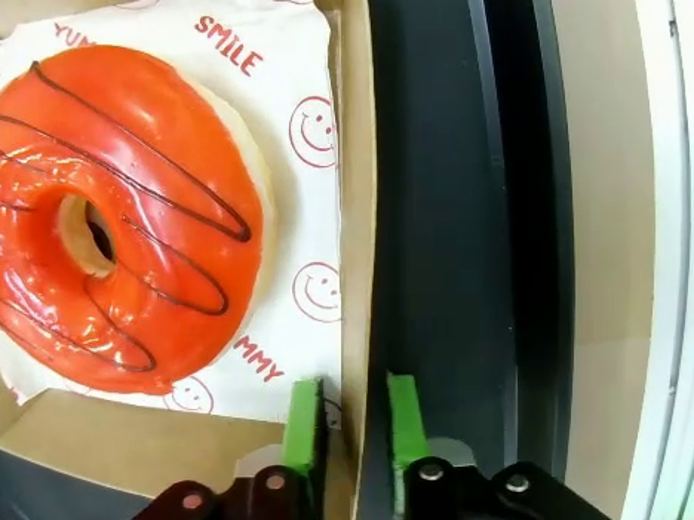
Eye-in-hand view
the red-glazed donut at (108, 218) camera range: 111 mm
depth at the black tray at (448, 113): 134 mm
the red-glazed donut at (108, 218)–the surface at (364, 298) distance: 60 mm
